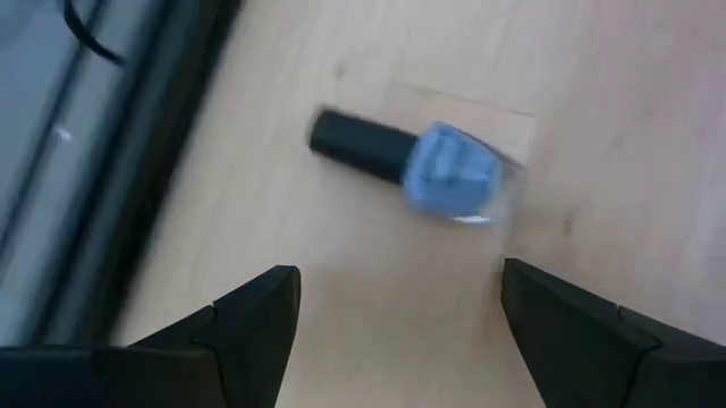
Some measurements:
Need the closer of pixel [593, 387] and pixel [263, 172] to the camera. pixel [593, 387]
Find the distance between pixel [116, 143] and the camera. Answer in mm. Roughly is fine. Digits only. 117
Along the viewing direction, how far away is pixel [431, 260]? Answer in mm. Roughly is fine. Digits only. 108
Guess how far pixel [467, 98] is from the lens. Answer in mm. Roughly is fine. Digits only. 112
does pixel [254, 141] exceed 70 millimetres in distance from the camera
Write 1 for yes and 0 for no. 1
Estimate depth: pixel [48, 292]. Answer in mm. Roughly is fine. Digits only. 113
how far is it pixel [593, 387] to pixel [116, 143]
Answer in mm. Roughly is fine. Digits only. 143
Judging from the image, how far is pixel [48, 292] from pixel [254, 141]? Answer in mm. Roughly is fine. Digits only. 79
